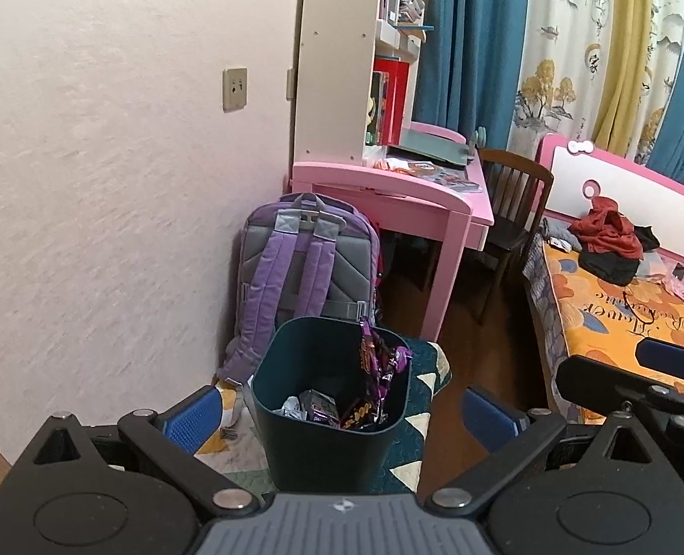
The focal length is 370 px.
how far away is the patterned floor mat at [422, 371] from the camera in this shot 36 inches.
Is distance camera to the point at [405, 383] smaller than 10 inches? Nope.
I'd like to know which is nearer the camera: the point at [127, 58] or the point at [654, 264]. The point at [127, 58].
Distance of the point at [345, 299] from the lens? 31 inches.
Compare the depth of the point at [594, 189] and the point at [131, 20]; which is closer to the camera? The point at [131, 20].
